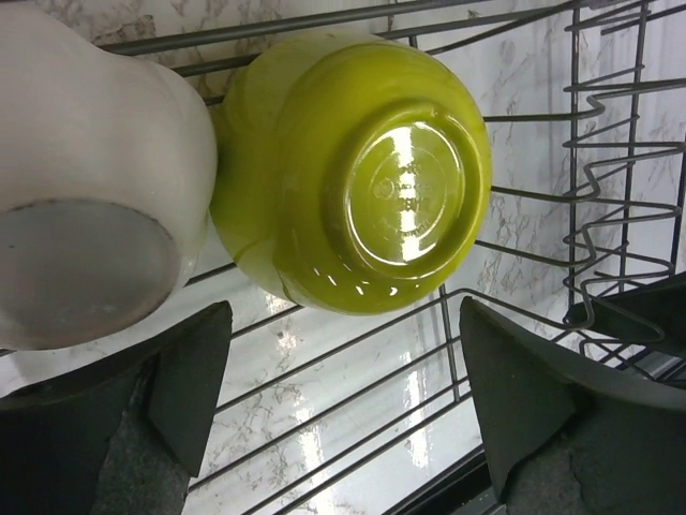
the white bowl at <97, 161>/the surface at <327, 468> farther from lens: surface at <327, 468>
